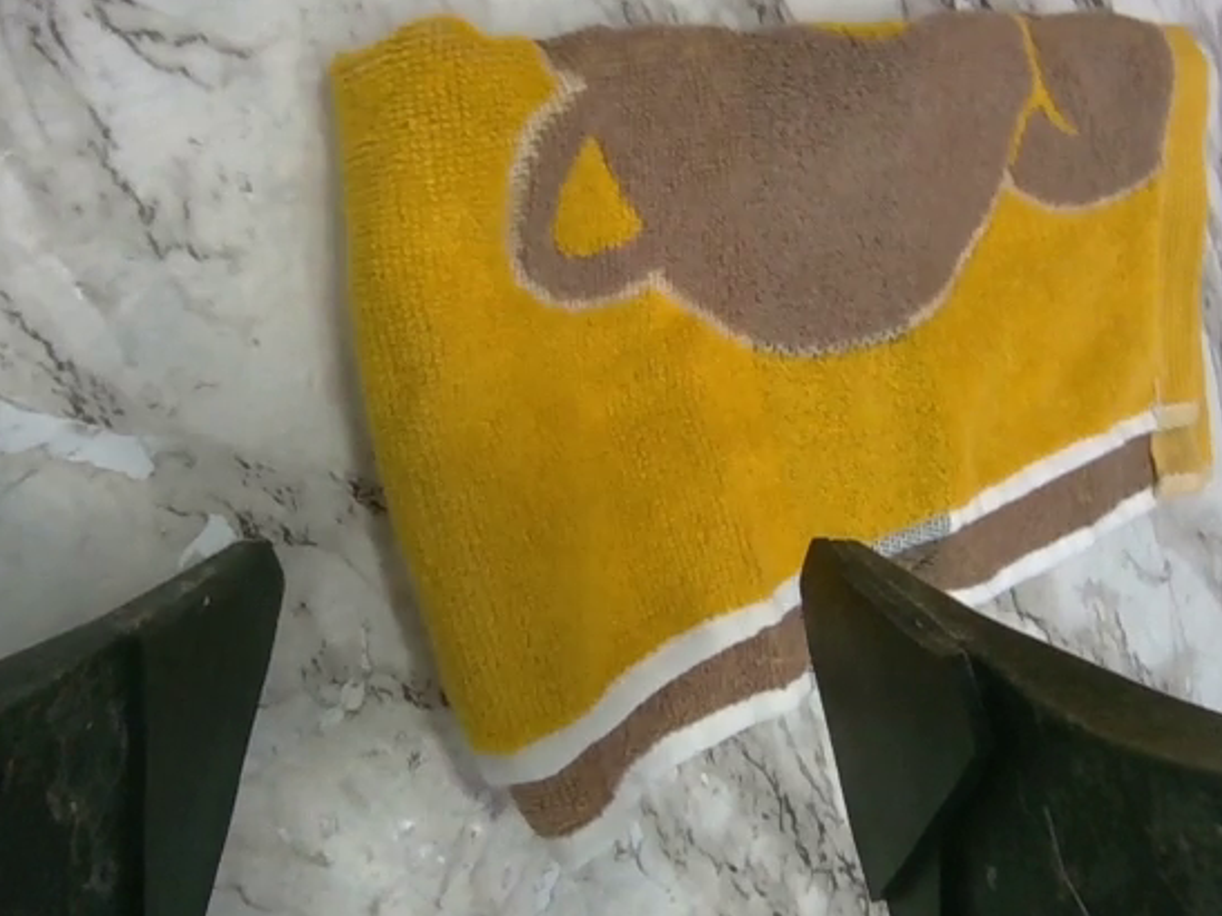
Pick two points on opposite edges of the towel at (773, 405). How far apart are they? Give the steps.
Physical size ≈ 13.7 cm
Edge pixels: (770, 29), (776, 713)
Apparent size = √((776 - 770)² + (713 - 29)²) = 684 px
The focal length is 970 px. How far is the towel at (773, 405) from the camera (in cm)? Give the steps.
Distance from the camera = focal length · physical size / apparent size = 970 · 13.7 / 684 = 19.4 cm
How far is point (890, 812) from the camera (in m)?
0.11
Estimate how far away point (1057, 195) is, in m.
0.24
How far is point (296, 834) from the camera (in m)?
0.16
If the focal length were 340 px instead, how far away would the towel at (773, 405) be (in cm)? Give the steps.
Distance from the camera = focal length · physical size / apparent size = 340 · 13.7 / 684 = 6.8 cm
